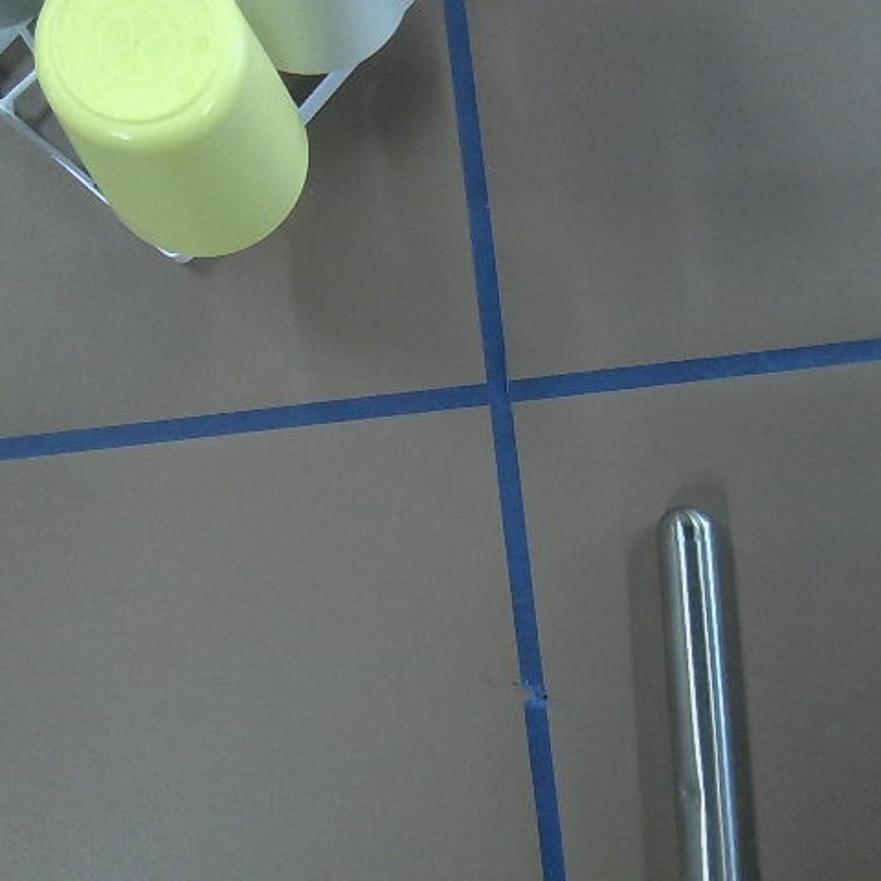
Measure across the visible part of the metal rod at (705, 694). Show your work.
Physical size ≈ 2.3 cm
Edge pixels: (671, 697), (726, 693)
Size in the image = √((726 − 671)² + (697 − 693)²) = 55 px
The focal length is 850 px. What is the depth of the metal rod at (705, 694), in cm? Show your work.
Depth = focal length × physical size / size in the image = 850 × 2.3 / 55 = 35.5 cm
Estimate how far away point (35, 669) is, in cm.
38.5
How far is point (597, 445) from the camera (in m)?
0.38
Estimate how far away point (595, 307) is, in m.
0.38
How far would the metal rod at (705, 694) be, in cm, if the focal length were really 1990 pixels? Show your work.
Depth = focal length × physical size / size in the image = 1990 × 2.3 / 55 = 83.2 cm
